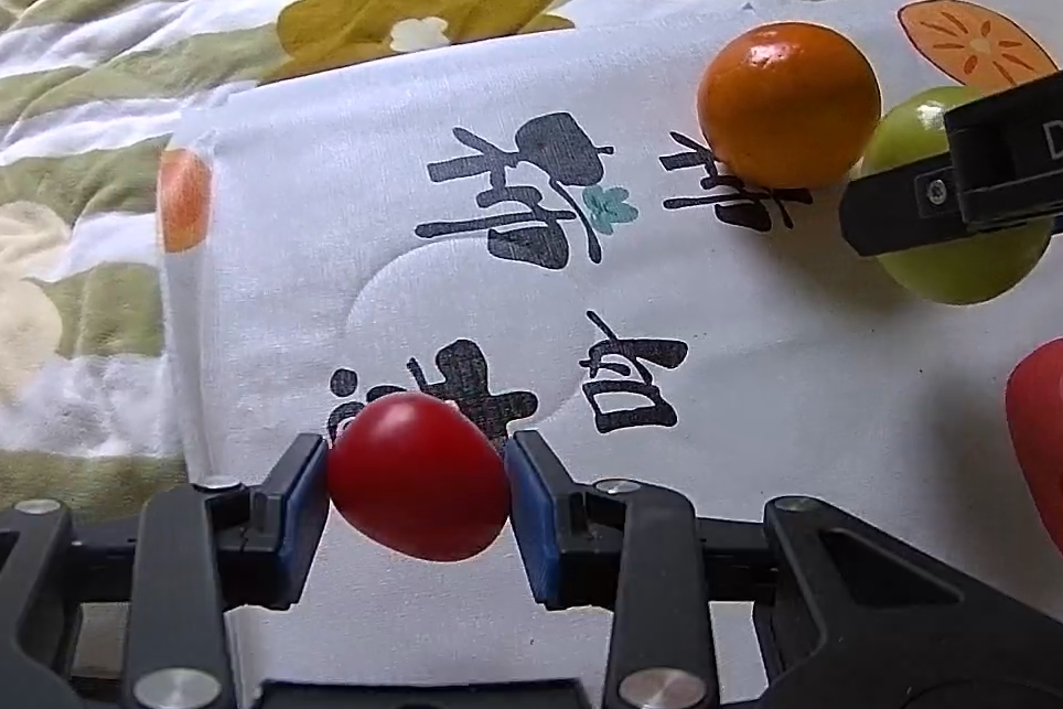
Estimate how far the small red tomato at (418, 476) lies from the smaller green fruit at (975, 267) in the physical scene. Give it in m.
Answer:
I get 0.139 m.
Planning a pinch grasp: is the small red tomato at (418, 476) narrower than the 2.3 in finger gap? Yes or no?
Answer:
Yes
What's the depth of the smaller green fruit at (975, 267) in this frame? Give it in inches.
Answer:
Maybe 6.4 in.
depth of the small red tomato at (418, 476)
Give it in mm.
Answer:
Around 136 mm.
